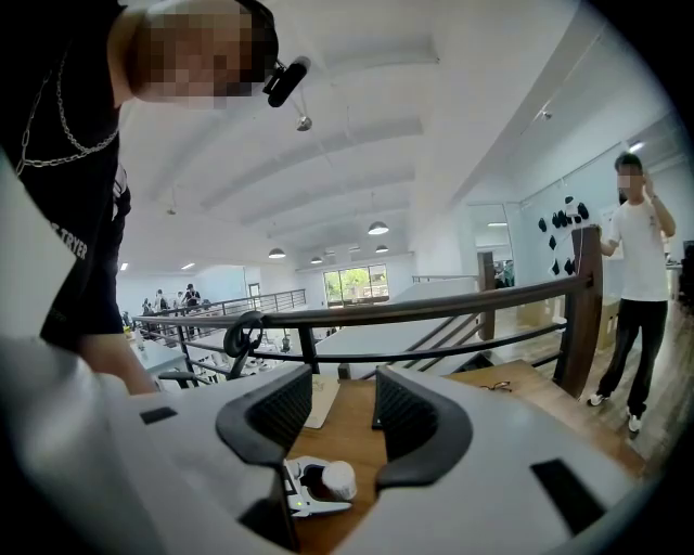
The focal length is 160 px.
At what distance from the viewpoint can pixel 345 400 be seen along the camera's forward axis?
0.493 m

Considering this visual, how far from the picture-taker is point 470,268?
261.5 cm

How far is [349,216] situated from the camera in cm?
503.7

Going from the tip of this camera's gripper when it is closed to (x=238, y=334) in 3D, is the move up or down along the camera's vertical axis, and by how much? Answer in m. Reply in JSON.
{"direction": "down", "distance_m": 0.129}

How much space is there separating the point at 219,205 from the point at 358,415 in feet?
17.660

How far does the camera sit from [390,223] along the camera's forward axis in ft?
17.688

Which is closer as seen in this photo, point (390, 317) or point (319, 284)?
point (390, 317)

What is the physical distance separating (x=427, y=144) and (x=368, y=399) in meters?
3.625

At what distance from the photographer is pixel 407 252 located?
550.4 centimetres

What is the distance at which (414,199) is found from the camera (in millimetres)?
4126

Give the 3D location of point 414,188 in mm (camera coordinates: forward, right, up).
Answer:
(3834, 1809, 2592)

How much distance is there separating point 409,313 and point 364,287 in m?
5.137

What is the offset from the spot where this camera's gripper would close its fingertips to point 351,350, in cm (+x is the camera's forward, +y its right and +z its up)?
(186.4, 6.6, -77.4)

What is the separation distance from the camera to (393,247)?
5.549 meters

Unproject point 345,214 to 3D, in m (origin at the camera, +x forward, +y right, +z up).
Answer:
(5.032, -0.057, 2.281)

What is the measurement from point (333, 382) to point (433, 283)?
184.3 cm

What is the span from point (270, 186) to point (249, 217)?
5.455ft

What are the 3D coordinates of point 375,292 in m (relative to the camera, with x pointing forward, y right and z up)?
(5.689, 1.003, -0.262)

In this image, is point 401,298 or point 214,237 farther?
point 214,237

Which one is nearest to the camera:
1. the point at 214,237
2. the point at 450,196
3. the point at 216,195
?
the point at 450,196

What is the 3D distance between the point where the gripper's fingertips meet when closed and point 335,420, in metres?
0.460

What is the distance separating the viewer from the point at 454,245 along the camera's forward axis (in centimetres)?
277.8

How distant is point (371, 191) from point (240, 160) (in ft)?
10.522

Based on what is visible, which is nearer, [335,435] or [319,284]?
[335,435]

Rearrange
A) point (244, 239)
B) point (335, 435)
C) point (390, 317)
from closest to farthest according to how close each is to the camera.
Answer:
point (335, 435), point (390, 317), point (244, 239)

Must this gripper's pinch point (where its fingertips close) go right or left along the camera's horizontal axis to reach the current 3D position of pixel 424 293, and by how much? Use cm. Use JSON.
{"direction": "right", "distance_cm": 99.4}

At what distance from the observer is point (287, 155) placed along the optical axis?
8.595 feet
